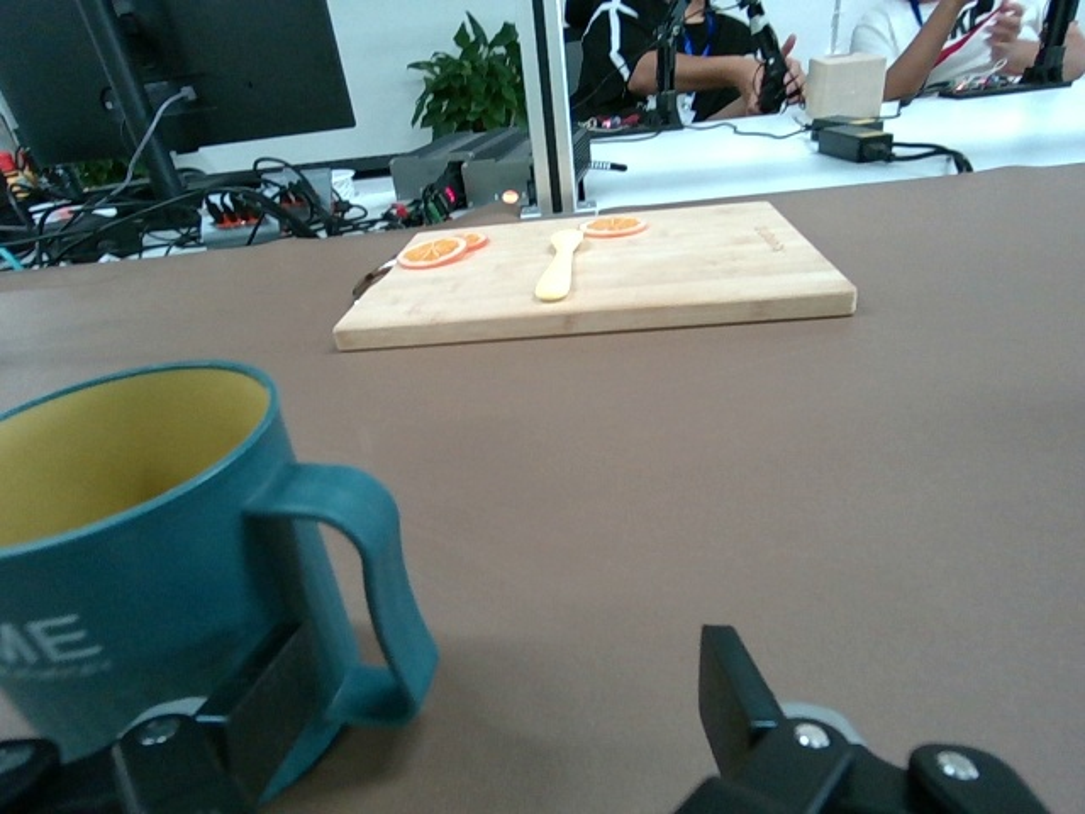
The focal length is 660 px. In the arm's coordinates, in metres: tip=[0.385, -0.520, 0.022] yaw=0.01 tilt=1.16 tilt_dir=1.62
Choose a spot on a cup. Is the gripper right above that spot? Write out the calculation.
Cup: at (160, 507)
Where the gripper would land: (522, 740)
Gap right in the image ≈ -0.058 m
Gap up in the image ≈ -0.013 m (measured in the arm's xy plane; from this camera angle, the point appears above the landing spot)
Image right, in the arm's axes = (cos(yaw), sin(yaw)) = (cos(0.01), sin(0.01)) = (1.000, 0.010)
Image up, in the arm's axes = (-sin(yaw), cos(yaw)) = (-0.010, 1.000)
Move = gap right × image right + gap up × image up = -0.058 × (1.000, 0.010) + (-0.013) × (-0.010, 1.000) = (-0.058, -0.014) m
Target = tip + move = (0.385, -0.520) + (-0.058, -0.014) = (0.327, -0.534) m
Length of the move = √((-0.058)² + (-0.014)²) = 0.060 m
Lined up (within 0.02 m)? 0.060 ≥ 0.02, so no
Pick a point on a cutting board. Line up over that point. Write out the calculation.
Cutting board: at (717, 263)
Where the gripper would land: (522, 740)
Gap right in the image ≈ 0.131 m
Gap up in the image ≈ 0.338 m
Image right, in the arm's axes = (cos(yaw), sin(yaw)) = (cos(0.01), sin(0.01)) = (1.000, 0.010)
Image up, in the arm's axes = (-sin(yaw), cos(yaw)) = (-0.010, 1.000)
Move = gap right × image right + gap up × image up = 0.131 × (1.000, 0.010) + 0.338 × (-0.010, 1.000) = (0.128, 0.339) m
Target = tip + move = (0.385, -0.520) + (0.128, 0.339) = (0.513, -0.181) m
Length of the move = √(0.128² + 0.339²) = 0.362 m
Lined up to begin with (within 0.02 m)? 0.362 ≥ 0.02, so no
